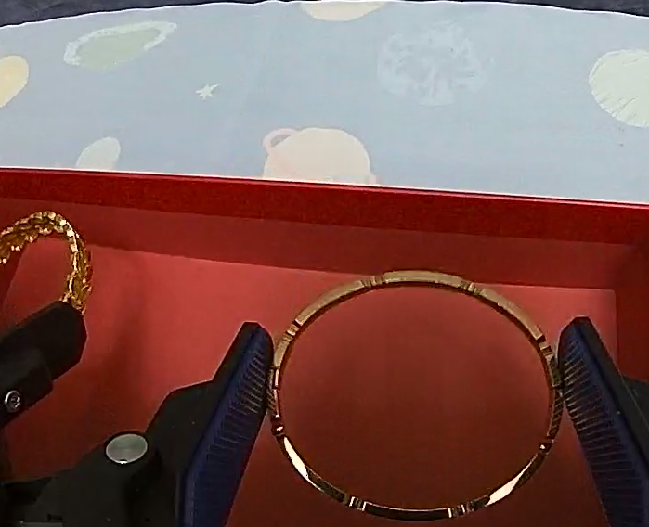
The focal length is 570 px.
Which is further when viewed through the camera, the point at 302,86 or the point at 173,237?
the point at 302,86

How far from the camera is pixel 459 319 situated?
17.7cm

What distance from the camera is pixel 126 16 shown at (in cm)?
29.9

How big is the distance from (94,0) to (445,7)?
69.0 cm

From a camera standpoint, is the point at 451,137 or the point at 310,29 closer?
the point at 451,137

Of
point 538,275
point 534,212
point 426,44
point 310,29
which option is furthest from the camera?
point 310,29

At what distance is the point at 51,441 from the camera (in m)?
0.187

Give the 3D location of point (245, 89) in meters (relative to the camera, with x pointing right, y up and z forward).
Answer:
(-0.037, 0.076, 0.247)

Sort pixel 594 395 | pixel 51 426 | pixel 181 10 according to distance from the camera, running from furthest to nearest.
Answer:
pixel 181 10
pixel 51 426
pixel 594 395

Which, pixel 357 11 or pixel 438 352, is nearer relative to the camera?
pixel 438 352

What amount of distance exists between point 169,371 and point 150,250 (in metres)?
0.047

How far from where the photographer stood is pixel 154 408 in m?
0.185

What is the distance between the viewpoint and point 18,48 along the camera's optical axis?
0.312 metres

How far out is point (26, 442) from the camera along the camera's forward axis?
0.188 meters

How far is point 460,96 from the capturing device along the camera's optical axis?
8.71 inches

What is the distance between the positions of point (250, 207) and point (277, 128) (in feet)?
0.240

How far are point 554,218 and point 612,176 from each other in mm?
68

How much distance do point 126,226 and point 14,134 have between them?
0.432 ft

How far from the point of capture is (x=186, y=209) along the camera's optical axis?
18.0cm

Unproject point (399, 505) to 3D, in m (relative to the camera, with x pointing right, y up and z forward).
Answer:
(0.019, -0.070, 0.156)

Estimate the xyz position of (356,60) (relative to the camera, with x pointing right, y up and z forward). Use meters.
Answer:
(0.013, 0.089, 0.241)

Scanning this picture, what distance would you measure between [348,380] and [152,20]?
230 mm

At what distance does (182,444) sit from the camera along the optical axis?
85mm
